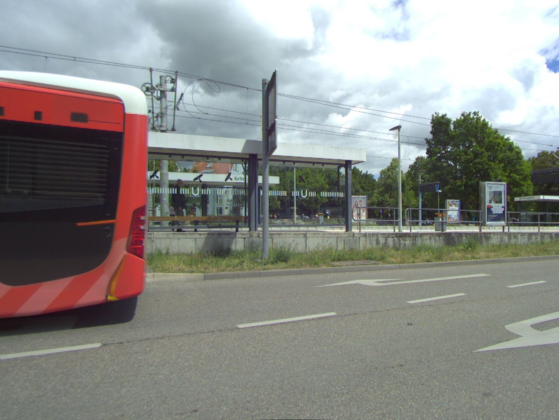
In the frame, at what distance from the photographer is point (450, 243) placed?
13.8 meters

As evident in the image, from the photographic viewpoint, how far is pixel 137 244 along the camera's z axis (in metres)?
4.56

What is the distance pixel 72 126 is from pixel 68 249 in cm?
139

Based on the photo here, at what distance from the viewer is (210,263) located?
8.44 metres

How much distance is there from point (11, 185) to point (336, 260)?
732cm

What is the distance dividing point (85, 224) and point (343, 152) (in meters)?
9.33

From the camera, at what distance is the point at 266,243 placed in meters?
9.56

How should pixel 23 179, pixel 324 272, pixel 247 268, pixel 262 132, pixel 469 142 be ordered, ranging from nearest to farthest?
pixel 23 179
pixel 247 268
pixel 324 272
pixel 262 132
pixel 469 142

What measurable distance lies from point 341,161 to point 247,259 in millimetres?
5288

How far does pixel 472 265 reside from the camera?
377 inches

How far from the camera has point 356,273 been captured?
804 cm

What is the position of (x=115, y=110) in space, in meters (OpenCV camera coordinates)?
(-2.03, -1.19, 4.38)

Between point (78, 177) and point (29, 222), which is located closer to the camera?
point (29, 222)

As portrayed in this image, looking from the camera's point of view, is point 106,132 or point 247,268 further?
point 247,268

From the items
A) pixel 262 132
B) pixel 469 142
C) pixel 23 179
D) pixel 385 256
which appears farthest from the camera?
pixel 469 142

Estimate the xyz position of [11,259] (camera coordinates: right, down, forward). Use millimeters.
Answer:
(-2990, 535, 3974)

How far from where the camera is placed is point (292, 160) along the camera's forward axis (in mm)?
11652

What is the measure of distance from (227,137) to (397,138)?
6748mm

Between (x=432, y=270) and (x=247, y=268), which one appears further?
(x=432, y=270)

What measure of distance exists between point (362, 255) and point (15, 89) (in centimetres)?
884

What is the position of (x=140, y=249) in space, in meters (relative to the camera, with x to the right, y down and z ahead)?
(-1.82, 0.50, 4.61)

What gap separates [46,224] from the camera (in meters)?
4.13

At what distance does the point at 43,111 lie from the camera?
160 inches
